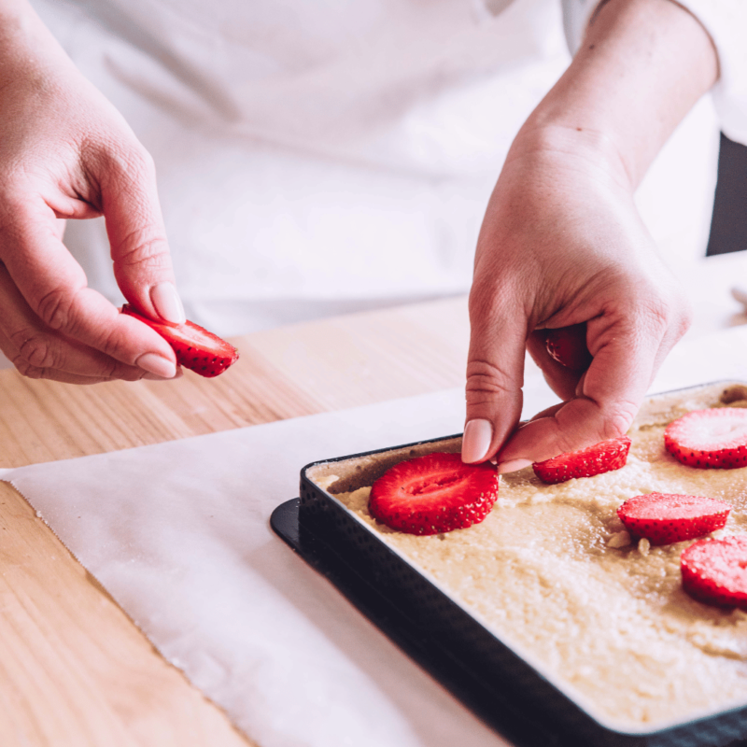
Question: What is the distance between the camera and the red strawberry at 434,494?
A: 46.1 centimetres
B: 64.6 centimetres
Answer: A

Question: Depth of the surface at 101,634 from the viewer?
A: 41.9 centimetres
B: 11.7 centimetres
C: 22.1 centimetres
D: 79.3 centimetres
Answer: A

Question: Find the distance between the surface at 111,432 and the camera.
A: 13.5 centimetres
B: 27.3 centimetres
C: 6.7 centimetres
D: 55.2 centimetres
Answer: D

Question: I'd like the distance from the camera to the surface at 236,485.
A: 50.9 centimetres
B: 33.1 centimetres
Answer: A

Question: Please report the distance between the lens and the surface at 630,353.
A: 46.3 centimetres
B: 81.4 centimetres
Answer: A

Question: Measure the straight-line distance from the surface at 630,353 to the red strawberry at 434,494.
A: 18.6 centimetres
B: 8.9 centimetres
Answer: B

